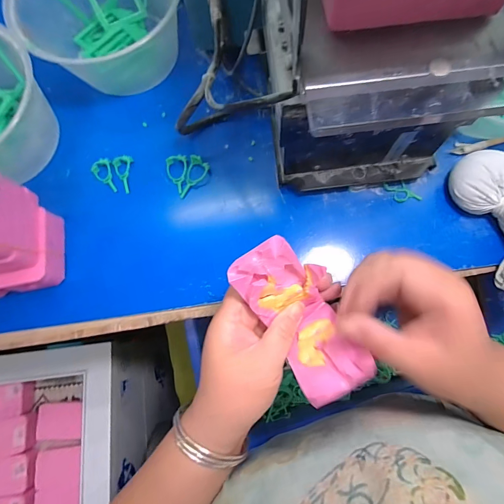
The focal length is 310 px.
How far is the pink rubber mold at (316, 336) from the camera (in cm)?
21.2
